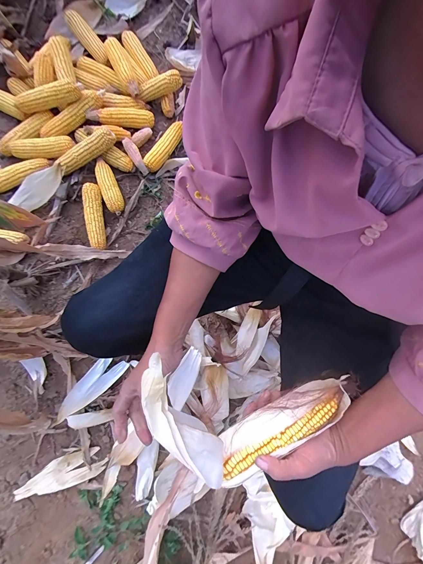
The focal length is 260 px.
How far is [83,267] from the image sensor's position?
79.6 centimetres

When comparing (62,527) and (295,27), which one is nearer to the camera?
(295,27)

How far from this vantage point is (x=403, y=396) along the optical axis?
29.9 centimetres

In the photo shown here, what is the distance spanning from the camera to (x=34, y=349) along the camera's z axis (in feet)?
2.089

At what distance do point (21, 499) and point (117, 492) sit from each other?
0.810 ft

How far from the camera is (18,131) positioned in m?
0.795

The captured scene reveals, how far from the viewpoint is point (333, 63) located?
13.3cm

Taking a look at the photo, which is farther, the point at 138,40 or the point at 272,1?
the point at 138,40

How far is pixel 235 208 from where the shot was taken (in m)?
0.326

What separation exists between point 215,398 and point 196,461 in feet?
1.436

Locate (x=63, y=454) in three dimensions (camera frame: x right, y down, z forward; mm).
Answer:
(-412, 481, 714)

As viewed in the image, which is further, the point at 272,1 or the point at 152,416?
the point at 152,416

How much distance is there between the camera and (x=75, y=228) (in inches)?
31.68

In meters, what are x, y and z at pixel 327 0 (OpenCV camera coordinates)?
(0.055, -0.132, 0.120)

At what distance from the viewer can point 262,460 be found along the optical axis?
303mm

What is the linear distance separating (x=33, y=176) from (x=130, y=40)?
0.618 m

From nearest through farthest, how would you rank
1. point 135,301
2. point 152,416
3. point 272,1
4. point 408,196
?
point 272,1
point 408,196
point 152,416
point 135,301

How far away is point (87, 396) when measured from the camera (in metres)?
0.688

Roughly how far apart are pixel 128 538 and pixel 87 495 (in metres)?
0.154

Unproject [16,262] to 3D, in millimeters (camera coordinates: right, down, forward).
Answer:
(-581, -58, 762)

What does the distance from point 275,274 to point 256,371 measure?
445mm

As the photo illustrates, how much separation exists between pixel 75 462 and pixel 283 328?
0.693 metres

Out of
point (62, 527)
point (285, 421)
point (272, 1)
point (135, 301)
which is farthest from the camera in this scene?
point (62, 527)
